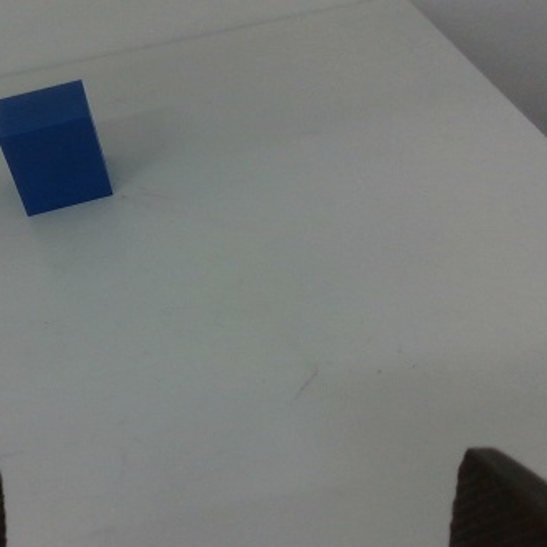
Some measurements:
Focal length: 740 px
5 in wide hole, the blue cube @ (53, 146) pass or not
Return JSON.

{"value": true}

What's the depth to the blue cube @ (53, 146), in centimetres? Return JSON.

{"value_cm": 41.1}

